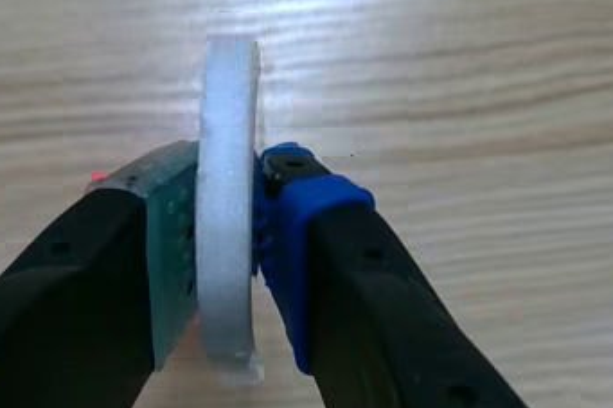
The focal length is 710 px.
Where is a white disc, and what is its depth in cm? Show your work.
Position in the image: (227, 157)
Edge pixels: (227, 38), (227, 367)
Span in pixels = 367 - 38 = 329 px
Physical span ~ 5.1 cm
Depth = focal length * physical span / span in pixels = 710 * 5.1 / 329 = 11.0 cm
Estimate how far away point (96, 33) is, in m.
0.20
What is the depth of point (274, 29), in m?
0.20
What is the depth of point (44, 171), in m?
0.18
